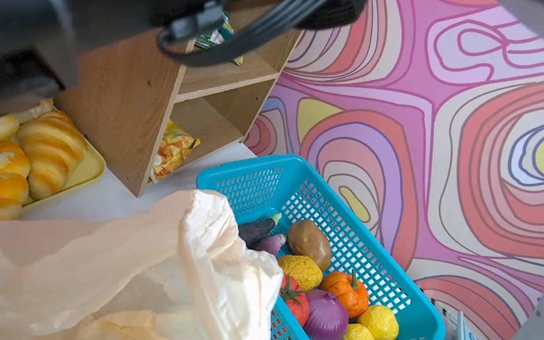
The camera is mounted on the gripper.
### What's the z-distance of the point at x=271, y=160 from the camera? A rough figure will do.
20 inches

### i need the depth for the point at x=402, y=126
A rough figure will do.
24 inches

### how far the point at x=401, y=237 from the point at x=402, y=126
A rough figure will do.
9 inches

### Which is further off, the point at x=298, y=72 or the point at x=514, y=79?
the point at x=298, y=72

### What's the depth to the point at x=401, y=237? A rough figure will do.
27 inches

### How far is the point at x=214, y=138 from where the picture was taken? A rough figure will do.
25 inches

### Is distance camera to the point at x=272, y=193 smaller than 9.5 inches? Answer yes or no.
no

